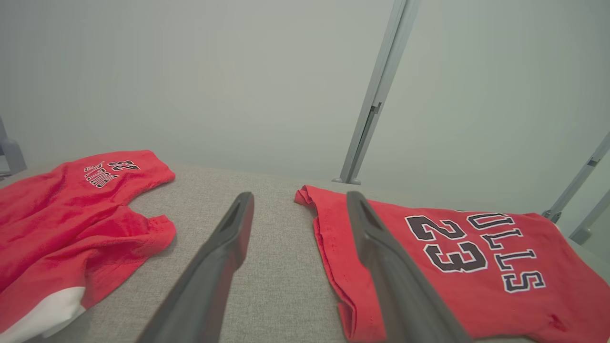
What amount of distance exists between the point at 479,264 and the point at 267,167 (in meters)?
0.571

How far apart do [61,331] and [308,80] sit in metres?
0.626

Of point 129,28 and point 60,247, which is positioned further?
point 129,28

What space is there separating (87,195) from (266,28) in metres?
0.504

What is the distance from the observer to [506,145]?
80.7 cm

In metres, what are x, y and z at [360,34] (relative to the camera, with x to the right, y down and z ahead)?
(0.144, -0.376, 0.583)

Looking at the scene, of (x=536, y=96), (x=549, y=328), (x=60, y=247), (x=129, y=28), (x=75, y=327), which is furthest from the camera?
(x=536, y=96)

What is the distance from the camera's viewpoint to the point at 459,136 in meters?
0.771

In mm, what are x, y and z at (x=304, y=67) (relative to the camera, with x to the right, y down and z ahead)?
(1, -298, 603)

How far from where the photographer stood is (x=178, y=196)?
1.033ft

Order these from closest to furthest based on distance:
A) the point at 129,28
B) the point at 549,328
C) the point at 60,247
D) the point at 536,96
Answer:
the point at 60,247
the point at 549,328
the point at 129,28
the point at 536,96

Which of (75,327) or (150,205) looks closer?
(75,327)

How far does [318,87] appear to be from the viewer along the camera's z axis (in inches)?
24.89

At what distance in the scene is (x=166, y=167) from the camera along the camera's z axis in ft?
1.165

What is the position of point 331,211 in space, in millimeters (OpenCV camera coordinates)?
(37, 40, 318)

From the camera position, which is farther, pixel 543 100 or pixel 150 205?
pixel 543 100

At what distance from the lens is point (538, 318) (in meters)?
0.222

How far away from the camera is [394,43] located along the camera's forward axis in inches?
24.16

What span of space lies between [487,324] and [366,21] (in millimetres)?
646

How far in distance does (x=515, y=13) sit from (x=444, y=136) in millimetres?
375

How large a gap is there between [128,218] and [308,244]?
0.605ft

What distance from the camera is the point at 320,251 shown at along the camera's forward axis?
26.6cm

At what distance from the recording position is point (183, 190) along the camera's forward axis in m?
0.329
